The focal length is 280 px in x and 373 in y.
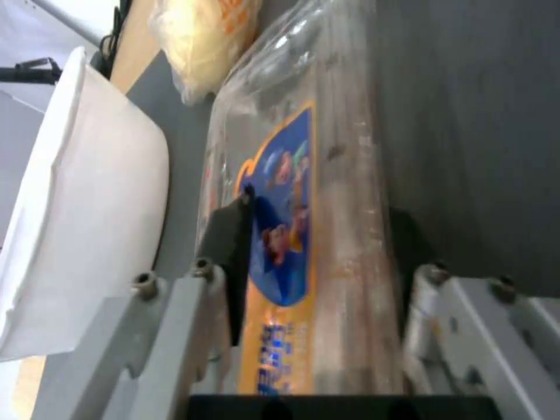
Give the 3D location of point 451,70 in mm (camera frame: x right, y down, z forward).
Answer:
(70, -44, 117)

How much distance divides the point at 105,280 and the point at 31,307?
0.049 m

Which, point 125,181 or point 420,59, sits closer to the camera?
point 420,59

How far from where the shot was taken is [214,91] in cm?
23.9

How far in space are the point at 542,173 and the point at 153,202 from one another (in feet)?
0.885

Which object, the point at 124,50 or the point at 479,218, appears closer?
the point at 479,218

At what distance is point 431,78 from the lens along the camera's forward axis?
12.1cm

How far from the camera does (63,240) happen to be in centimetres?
19.8

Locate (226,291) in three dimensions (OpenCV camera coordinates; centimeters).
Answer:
(-1.8, 1.9, 8.9)

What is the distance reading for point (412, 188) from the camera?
0.117 m

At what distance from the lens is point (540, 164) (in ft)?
0.300

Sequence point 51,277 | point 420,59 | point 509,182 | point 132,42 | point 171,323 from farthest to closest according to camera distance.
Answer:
point 132,42 > point 51,277 > point 420,59 > point 509,182 > point 171,323

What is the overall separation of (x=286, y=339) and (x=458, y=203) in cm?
7.5

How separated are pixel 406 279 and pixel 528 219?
44 mm

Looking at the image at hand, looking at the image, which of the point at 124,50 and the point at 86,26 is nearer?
the point at 124,50

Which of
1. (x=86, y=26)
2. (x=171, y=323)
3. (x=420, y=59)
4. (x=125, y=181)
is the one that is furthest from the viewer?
(x=86, y=26)

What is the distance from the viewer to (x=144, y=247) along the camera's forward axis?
10.18 inches

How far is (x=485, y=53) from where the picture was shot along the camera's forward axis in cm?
10.9

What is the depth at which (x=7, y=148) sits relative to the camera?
90.8cm

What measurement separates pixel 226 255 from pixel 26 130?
1.249 meters

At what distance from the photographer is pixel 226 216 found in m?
0.115

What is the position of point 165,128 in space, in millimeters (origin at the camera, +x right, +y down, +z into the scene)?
(-133, -71, 322)

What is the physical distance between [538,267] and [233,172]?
133 millimetres
